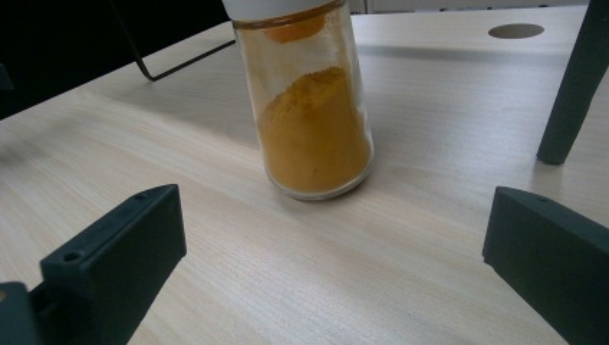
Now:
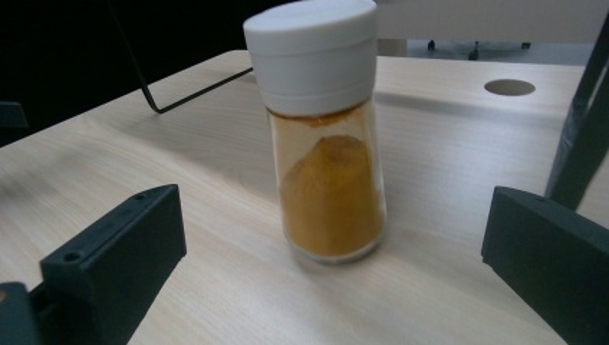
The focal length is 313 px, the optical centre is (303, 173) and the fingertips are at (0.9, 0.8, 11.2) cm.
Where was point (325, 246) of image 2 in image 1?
[305, 179]
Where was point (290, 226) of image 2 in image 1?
[270, 164]
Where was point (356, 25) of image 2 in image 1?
out of view
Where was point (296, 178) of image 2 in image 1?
[273, 109]
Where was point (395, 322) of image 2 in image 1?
[379, 253]
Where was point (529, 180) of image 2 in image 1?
[532, 114]
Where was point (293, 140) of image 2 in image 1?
[265, 61]
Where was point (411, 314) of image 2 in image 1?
[397, 244]
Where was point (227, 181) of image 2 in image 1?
[215, 135]
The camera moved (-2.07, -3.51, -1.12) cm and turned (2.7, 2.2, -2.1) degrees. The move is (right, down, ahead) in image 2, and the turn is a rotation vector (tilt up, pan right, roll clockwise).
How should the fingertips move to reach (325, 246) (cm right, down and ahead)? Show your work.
Match in image 1: (305, 179)
Lens distortion: small
Without the rotation = (305, 179) rotated by (-2.7, -2.2, 2.1) degrees = (292, 194)
Shift in y = 194 - 246 = -52 px
Pixels from centre = 194 - 173 = 21 px
Depth = (focal length * move down - pixels from centre * move ahead) / shift = (313 * (-3.51) - 21 * (-1.12)) / (-52) = (-1098.63 - (-23.52)) / (-52) = -1075.11 / (-52) = 20.7 cm
Right of the camera = (x - centre x) * depth / focal length = (325 - 303) * 20.7 / 313 = 1.5 cm
Down from the camera = (y - centre y) * depth / focal length = (246 - 173) * 20.7 / 313 = 4.8 cm
From the fingertips = (right, down, depth) - fingertips = (1.5, 4.8, 20.7) - (0.9, 0.8, 11.2) = (0.6, 4.0, 9.5) cm
Between the fingers? no
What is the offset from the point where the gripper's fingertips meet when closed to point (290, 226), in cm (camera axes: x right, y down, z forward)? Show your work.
Match in image 1: (270, 164)
Lens distortion: small
Without the rotation = (270, 164) rotated by (-2.7, -2.2, 2.1) degrees = (258, 177)
Shift in y = 177 - 226 = -49 px
Pixels from centre = 177 - 173 = 4 px
Depth = (focal length * move down - pixels from centre * move ahead) / shift = (313 * (-3.51) - 4 * (-1.12)) / (-49) = (-1098.63 - (-4.48)) / (-49) = -1094.15 / (-49) = 22.3 cm
Right of the camera = (x - centre x) * depth / focal length = (290 - 303) * 22.3 / 313 = -0.9 cm
Down from the camera = (y - centre y) * depth / focal length = (226 - 173) * 22.3 / 313 = 3.8 cm
From the fingertips = (right, down, depth) - fingertips = (-0.9, 3.8, 22.3) - (0.9, 0.8, 11.2) = (-1.8, 3.0, 11.1) cm
Between the fingers? no
